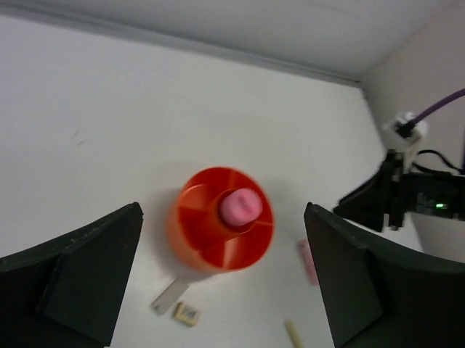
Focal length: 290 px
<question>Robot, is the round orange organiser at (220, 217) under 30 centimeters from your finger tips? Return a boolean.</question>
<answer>True</answer>
